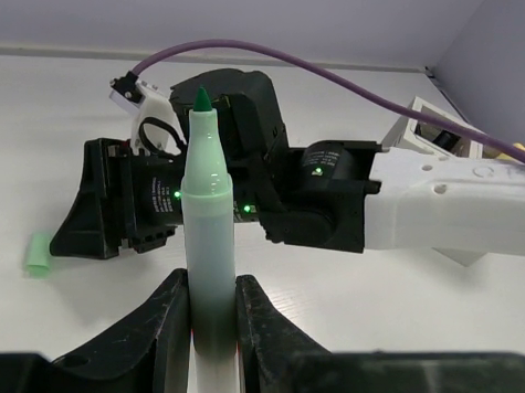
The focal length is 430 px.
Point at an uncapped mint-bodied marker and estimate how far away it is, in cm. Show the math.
Position in the image: (207, 216)
Edge pixels: (186, 250), (234, 249)
Span in the image = sqrt((234 - 186)**2 + (250 - 249)**2) = 48 px
Real span ~ 1.4 cm
Distance from the camera = focal length * real span / span in the image = 430 * 1.4 / 48 = 12.5 cm
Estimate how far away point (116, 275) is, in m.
0.44
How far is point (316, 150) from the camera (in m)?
0.33
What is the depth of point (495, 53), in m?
0.84
